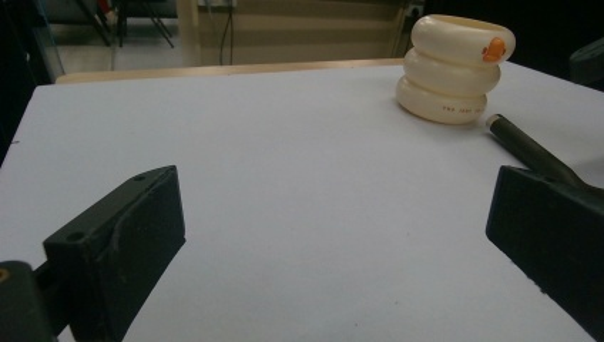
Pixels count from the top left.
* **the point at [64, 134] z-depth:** 25 cm
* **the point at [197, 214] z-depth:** 19 cm
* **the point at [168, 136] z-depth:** 27 cm
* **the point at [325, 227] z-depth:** 20 cm
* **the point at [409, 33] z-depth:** 185 cm
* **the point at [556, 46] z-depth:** 112 cm
